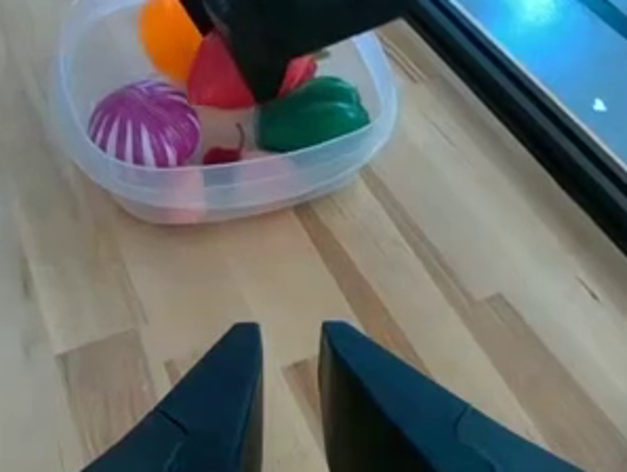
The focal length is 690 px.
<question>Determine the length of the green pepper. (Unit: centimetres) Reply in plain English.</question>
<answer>around 5.5 cm</answer>
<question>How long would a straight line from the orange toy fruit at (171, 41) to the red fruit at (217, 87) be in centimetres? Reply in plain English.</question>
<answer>It's about 4.8 cm.</answer>
